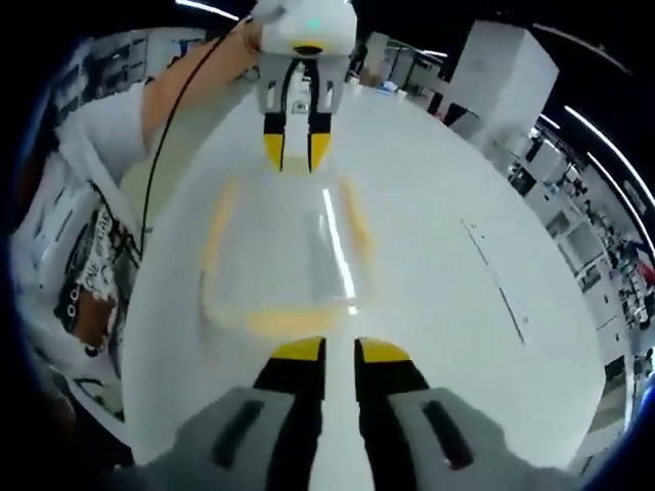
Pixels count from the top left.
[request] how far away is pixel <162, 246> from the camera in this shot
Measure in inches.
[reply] About 8.8 in from the camera.
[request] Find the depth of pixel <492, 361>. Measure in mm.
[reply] Approximately 214 mm.
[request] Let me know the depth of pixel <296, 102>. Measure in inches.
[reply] 28.0 in from the camera.
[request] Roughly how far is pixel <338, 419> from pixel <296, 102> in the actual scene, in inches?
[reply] 37.1 in
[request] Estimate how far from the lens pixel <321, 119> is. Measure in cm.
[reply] 18.8 cm from the camera.
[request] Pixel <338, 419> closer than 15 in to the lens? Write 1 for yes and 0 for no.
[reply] 1
